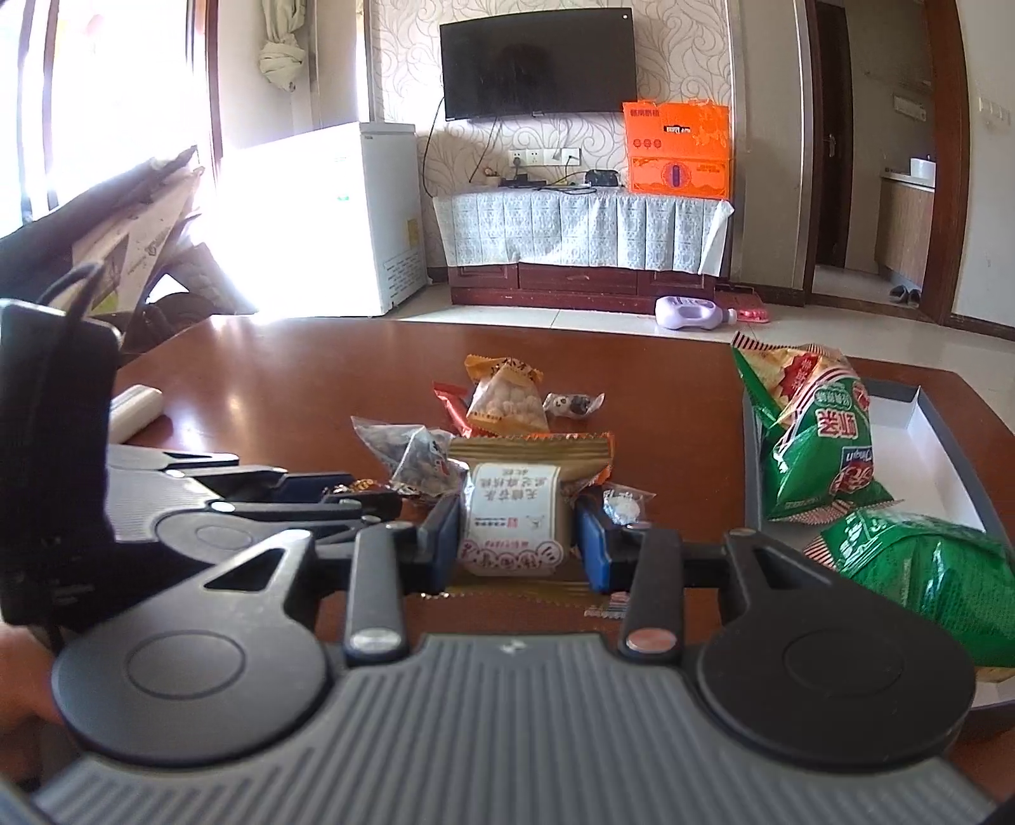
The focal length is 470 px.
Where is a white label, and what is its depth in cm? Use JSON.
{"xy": [509, 531], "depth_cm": 11.4}
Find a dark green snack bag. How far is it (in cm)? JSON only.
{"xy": [809, 399], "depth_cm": 23.0}
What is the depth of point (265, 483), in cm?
20.0
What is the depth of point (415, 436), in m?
0.301
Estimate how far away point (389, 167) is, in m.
1.924
